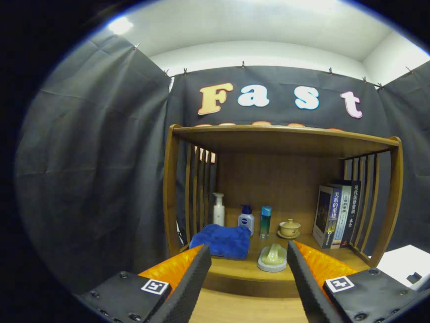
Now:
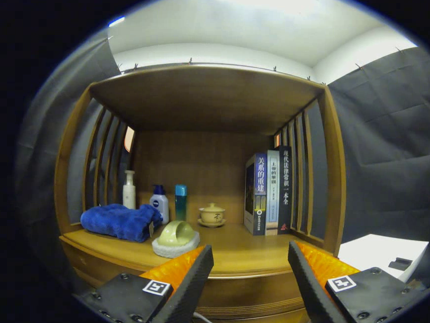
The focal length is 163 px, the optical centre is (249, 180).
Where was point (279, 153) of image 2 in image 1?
[351, 188]
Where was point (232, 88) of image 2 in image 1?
[320, 139]
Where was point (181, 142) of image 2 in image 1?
[262, 164]
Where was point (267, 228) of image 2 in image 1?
[333, 243]
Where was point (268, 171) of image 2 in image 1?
[341, 203]
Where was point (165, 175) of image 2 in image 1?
[247, 192]
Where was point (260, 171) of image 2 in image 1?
[335, 203]
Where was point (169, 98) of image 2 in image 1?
[260, 141]
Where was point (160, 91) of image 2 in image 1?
[252, 138]
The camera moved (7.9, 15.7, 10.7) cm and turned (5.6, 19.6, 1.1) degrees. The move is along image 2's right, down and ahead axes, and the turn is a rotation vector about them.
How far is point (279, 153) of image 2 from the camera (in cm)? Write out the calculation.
Same point in image 1: (351, 188)
Lens distortion: too large to triangulate
Estimated depth: about 43.8 cm
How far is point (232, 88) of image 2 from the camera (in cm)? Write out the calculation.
Same point in image 1: (320, 139)
Lens distortion: too large to triangulate
Estimated depth: about 30.8 cm
